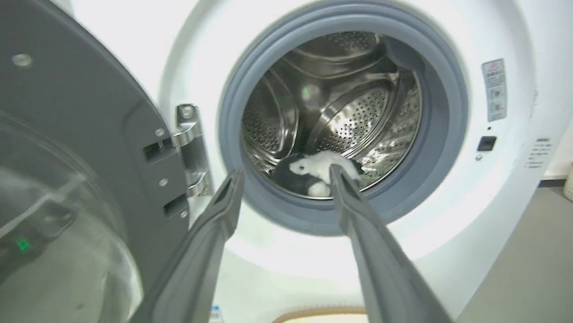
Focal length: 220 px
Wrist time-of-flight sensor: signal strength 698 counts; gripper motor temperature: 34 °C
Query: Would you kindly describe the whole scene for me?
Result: A white front-loading washing machine stands with its round door open to the left. Inside are a white item and a dark item, which look like pieces of fabric. Two gripper fingers reach in from the bottom of the view, towards the opening.
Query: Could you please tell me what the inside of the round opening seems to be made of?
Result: It seems to be made of shiny metal with small holes in it.
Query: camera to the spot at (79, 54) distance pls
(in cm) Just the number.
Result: 16.0
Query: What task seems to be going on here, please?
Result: Loading or unloading a washing machine
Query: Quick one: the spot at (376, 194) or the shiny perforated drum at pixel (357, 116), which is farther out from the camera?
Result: shiny perforated drum at pixel (357, 116)
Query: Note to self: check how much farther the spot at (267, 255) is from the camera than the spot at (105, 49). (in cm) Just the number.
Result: 21.1
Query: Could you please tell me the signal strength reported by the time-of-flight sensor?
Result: 698 counts
